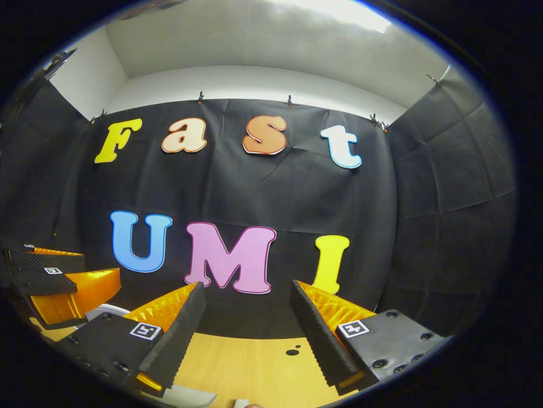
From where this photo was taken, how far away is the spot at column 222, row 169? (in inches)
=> 24.6 inches
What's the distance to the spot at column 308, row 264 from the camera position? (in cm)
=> 59.8 centimetres
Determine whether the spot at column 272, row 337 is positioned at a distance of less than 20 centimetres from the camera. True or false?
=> false
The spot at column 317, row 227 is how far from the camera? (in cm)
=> 64.0 centimetres
